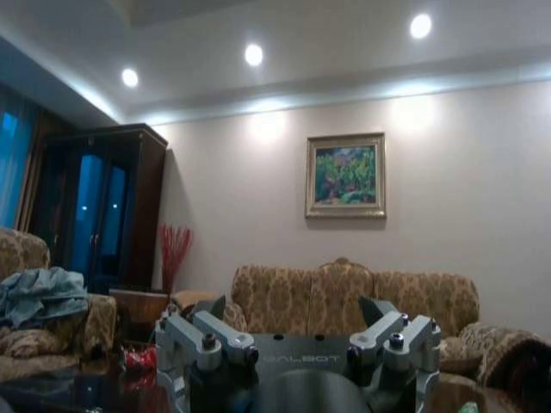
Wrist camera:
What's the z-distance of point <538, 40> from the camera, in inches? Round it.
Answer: 93
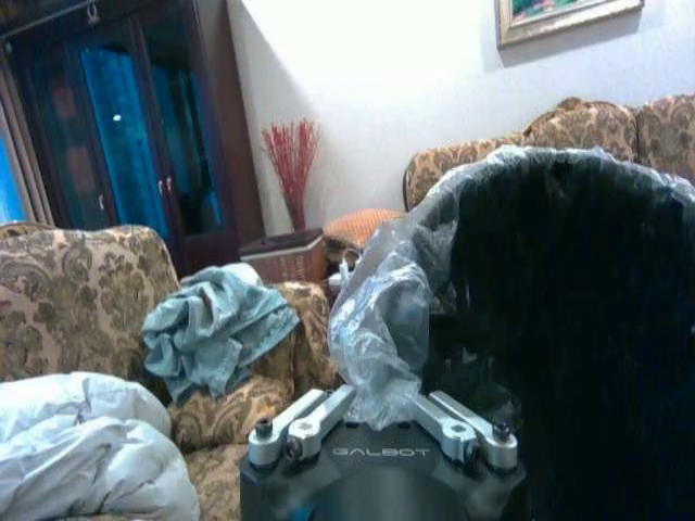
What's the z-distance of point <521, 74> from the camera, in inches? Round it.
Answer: 86
